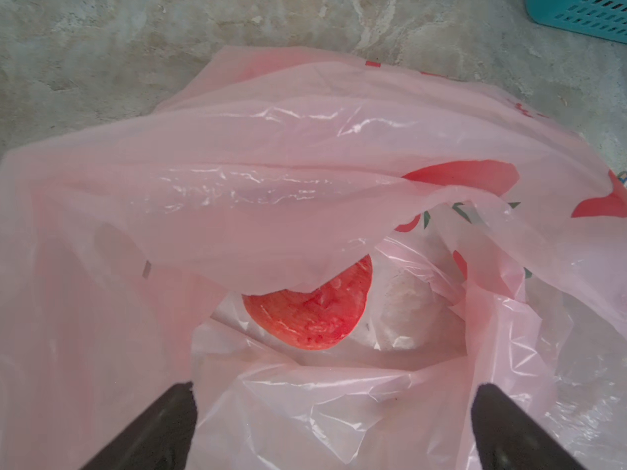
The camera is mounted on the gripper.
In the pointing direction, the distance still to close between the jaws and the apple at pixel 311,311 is 0.06 m.
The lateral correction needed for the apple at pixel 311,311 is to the left.
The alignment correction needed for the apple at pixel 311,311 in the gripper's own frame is 0.01 m left and 0.03 m down.
